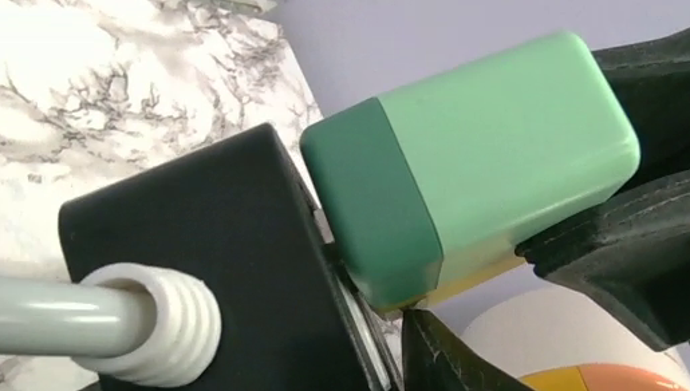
Q1. How far off is the surface at (54, 359) from whoever took this picture, in centimeters? Format: JSON
A1. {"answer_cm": 25.8}

Q2. Looking at this photo, what's the depth of the black power strip @ (227, 336), in centimeters? Format: JSON
A2. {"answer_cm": 7.3}

Q3. Can you measure the surface at (382, 283) to the surface at (232, 247), in centimeters? Format: JSON
A3. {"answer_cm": 2.4}

Q4. How much distance separates the camera from the surface at (602, 174), in centimeters? Format: JSON
A4. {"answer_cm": 8.5}

Q5. How far from the camera would you say the surface at (311, 62) is, in centimeters? Format: JSON
A5. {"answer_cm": 72.4}

Q6. Please determine how far apart the black power strip @ (227, 336) and the surface at (311, 62) are. Give it in centimeters. Format: JSON
A6. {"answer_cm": 67.6}

Q7. For this image, determine the depth of the surface at (232, 247). Give it in centimeters. Format: JSON
A7. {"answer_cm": 7.6}

Q8. What is the distance between the camera and the surface at (382, 283), in centimeters? Format: JSON
A8. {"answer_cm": 8.6}

